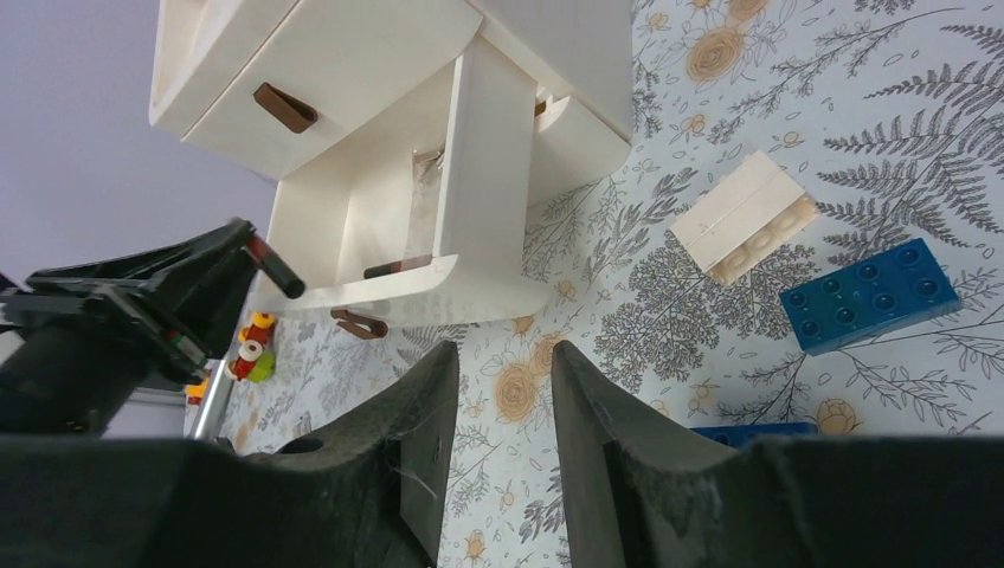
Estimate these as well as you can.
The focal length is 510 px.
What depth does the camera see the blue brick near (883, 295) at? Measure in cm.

22.7

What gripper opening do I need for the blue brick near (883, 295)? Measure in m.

0.034

